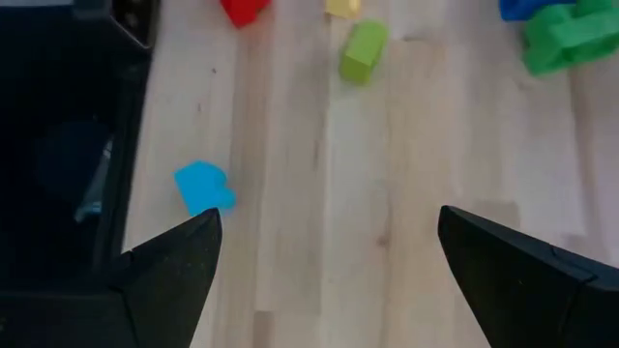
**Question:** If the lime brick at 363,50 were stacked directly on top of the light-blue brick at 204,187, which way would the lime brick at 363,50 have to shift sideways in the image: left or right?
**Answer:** left

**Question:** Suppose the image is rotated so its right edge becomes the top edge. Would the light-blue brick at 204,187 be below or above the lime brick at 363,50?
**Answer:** below

